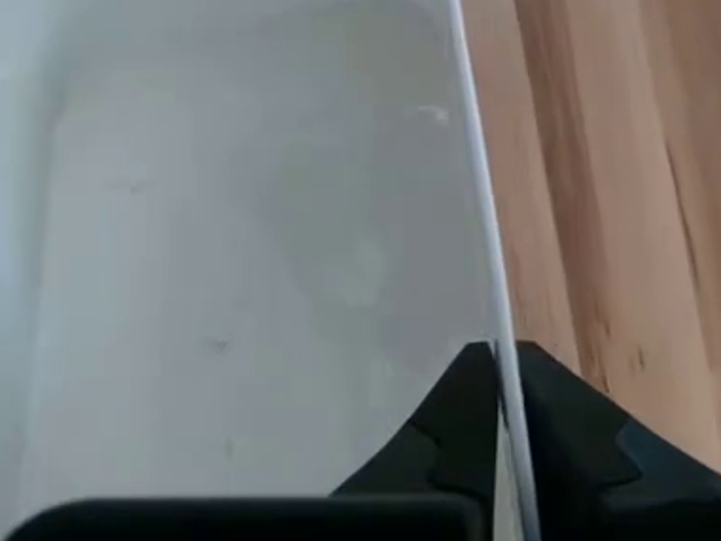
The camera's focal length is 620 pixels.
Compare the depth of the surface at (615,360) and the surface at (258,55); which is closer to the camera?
the surface at (615,360)

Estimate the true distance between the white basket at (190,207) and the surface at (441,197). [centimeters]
approx. 9.9 centimeters

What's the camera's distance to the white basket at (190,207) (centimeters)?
approx. 25.0 centimeters

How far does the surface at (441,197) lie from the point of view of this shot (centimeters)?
approx. 22.6 centimeters

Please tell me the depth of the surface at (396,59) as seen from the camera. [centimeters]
approx. 23.4 centimeters

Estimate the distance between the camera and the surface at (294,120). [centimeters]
approx. 24.2 centimeters

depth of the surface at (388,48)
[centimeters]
approx. 23.5 centimeters

